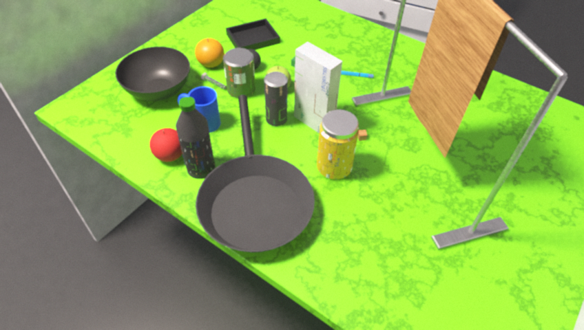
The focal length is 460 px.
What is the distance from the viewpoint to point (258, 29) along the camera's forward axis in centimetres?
138.0

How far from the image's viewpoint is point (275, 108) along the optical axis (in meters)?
1.074

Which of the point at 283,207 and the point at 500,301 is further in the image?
the point at 283,207

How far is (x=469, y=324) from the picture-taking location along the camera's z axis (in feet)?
2.688

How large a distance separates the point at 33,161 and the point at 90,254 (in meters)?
0.572

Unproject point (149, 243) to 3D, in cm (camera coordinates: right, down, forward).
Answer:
(-52.8, 29.0, 170.8)

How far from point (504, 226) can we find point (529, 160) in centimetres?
22.3

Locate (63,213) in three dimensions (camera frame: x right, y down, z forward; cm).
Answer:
(-88.6, 18.8, 178.6)

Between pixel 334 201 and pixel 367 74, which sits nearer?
pixel 334 201

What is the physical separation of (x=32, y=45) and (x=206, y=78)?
16.97 inches

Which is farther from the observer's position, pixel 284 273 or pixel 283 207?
pixel 283 207

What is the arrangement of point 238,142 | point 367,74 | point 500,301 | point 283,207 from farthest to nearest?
point 367,74 > point 238,142 > point 283,207 > point 500,301

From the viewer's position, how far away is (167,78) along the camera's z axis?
1.229 meters

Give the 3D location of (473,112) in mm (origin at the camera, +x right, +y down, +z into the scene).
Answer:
(461, -134, 1169)

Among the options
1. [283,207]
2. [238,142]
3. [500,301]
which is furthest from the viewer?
[238,142]

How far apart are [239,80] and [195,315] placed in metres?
0.838

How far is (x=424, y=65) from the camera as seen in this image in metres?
0.940

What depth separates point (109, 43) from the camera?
1332 millimetres

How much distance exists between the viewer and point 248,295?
1.582 m

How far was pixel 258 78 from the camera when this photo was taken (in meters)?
1.243

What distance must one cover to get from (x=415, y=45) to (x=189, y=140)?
0.773 m

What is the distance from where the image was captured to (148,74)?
1228 millimetres

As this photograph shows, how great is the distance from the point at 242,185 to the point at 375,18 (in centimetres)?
172.5
